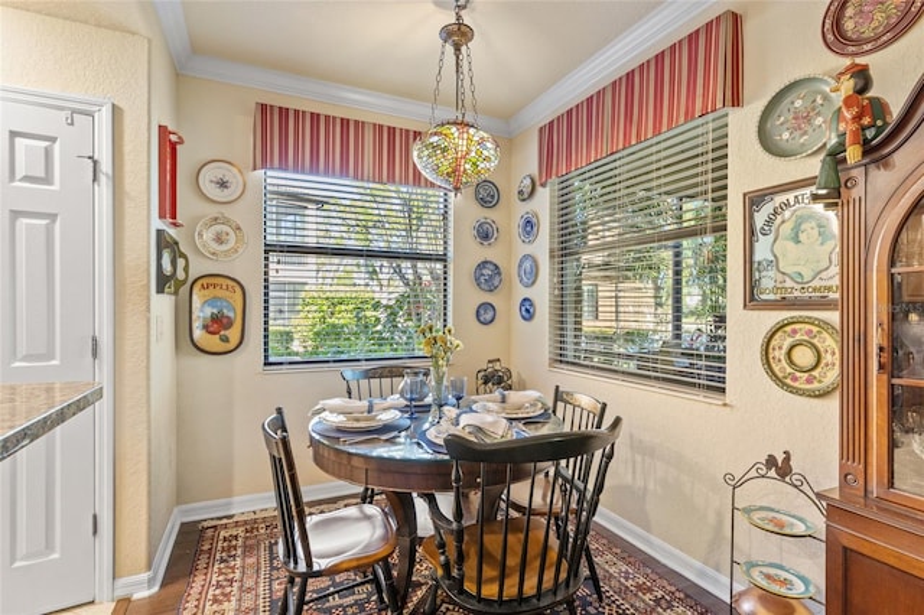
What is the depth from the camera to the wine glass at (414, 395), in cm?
224.8
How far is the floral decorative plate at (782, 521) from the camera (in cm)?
171.5
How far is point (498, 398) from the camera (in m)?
2.311
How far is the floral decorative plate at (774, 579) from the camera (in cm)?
167.0
